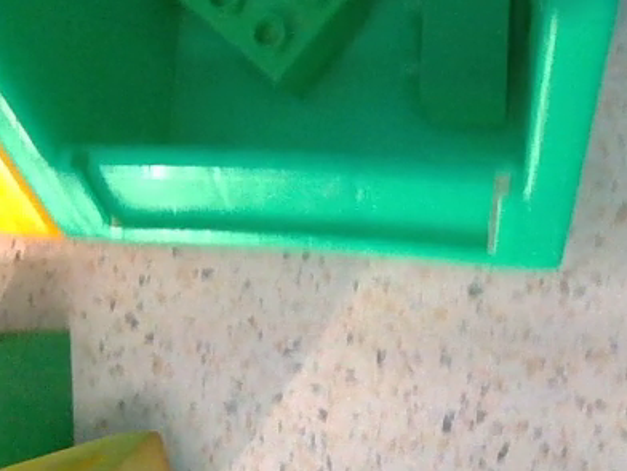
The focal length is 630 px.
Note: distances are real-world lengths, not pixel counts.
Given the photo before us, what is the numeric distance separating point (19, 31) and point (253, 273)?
85mm

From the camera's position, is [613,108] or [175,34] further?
[175,34]

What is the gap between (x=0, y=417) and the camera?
0.576 feet

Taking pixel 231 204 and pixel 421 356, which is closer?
pixel 231 204

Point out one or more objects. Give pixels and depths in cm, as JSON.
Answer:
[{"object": "green bin", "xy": [567, 48], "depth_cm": 9.1}]

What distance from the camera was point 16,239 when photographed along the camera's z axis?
20.9cm

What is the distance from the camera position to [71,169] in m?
0.14

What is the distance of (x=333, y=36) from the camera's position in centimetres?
16.5

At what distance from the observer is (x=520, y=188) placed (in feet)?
0.38

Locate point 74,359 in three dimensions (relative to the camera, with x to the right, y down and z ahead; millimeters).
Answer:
(-73, 38, 202)

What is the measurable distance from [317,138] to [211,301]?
0.06 meters

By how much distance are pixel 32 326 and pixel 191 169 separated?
10.0cm

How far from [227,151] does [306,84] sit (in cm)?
4.4

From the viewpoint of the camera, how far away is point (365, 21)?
0.564ft

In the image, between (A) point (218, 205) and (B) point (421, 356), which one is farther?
(B) point (421, 356)

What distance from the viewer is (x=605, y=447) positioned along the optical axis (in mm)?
153

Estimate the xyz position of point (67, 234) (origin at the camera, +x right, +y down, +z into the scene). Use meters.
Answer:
(-0.060, 0.000, 0.163)

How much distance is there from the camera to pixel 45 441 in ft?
0.62
